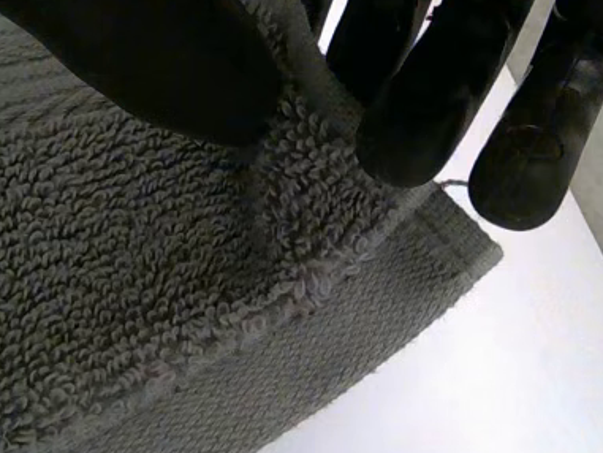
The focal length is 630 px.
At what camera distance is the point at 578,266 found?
1.483 feet

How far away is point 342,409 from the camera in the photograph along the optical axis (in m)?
0.218

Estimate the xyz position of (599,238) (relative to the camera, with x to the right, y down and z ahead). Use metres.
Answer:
(0.245, 0.010, 0.504)

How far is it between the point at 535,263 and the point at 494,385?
0.416 feet

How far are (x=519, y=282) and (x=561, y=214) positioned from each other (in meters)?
0.132

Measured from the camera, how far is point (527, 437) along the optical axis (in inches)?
11.74

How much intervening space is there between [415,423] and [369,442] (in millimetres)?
29

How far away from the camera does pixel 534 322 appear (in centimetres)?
35.7

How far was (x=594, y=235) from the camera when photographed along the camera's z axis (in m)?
0.505

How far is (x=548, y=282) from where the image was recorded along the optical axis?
39.6 centimetres

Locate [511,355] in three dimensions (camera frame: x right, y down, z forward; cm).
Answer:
(11.0, 6.7, 32.1)

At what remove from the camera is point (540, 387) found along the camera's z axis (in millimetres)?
329

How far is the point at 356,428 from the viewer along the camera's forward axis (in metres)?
0.219

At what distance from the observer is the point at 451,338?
0.286 metres

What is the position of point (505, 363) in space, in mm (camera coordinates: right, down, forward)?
(104, 69, 312)
